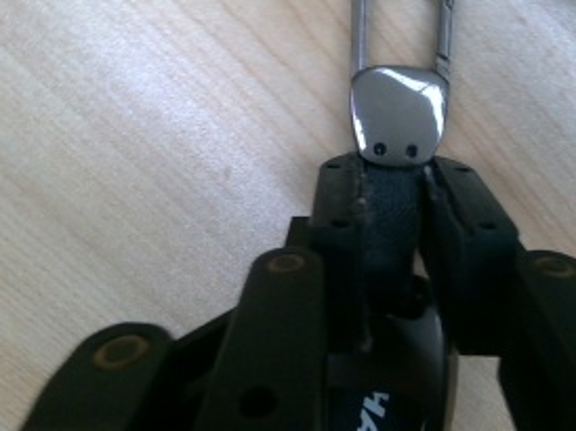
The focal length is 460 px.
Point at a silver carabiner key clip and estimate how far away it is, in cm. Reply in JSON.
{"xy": [400, 93], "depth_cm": 8.2}
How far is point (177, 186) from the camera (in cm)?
10.9
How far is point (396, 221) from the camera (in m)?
0.09
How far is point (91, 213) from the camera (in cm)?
11.0
